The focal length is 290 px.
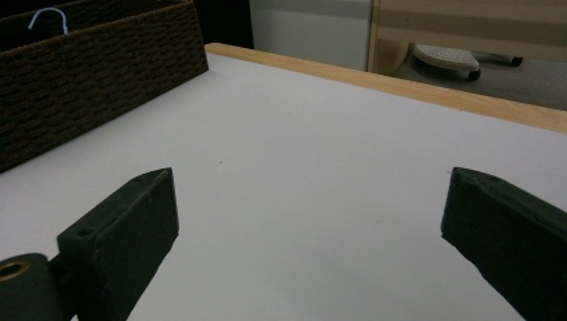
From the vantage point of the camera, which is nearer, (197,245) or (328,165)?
(197,245)

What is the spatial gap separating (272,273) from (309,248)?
1.45 inches

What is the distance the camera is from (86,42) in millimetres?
377

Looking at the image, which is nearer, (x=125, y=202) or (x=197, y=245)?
(x=125, y=202)

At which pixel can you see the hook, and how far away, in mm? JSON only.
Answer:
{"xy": [64, 22], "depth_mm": 546}

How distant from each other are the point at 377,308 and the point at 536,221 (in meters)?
0.161

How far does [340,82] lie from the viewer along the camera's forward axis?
1.519ft

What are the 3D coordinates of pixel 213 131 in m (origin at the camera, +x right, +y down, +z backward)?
(-0.092, -0.038, -0.386)

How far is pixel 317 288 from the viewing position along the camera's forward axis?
21.2cm

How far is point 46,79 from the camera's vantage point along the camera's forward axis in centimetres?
35.8

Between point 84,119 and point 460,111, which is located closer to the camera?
point 460,111

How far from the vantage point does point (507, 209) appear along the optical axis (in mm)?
68

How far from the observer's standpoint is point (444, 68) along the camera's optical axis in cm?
176.7

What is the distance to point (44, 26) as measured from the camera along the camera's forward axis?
1.758 feet

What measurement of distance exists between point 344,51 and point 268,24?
505 millimetres

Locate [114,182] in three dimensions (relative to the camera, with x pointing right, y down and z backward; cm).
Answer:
(-18.9, 2.5, -32.5)

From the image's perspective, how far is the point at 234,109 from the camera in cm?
42.9

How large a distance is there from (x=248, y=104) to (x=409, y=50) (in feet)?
6.046
